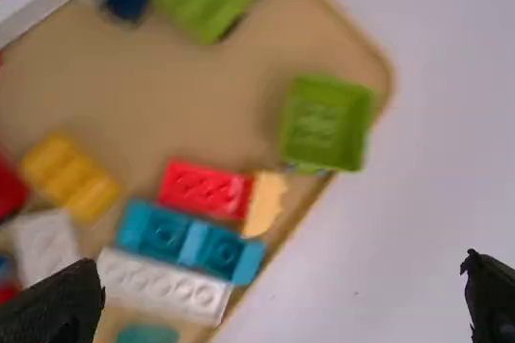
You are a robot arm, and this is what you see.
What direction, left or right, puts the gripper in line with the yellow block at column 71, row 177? Left
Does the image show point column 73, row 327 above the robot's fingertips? No
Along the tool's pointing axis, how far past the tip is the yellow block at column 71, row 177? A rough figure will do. Roughly 0.14 m
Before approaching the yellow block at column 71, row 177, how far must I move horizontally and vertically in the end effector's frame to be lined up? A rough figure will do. Left: 0.14 m, down: 0.06 m
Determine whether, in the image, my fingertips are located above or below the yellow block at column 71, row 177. Below
